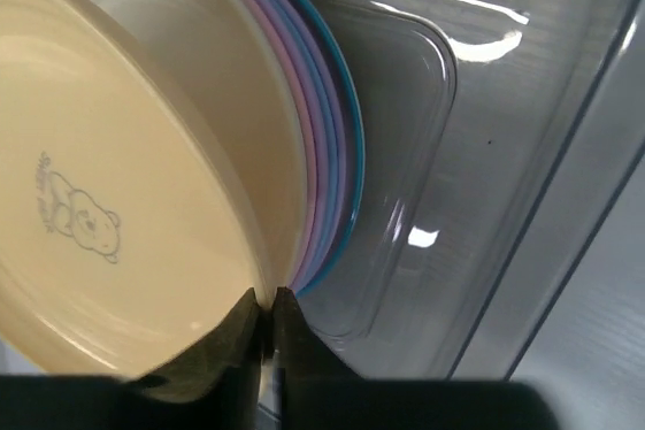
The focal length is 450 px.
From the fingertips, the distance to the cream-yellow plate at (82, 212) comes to 9.0 cm.
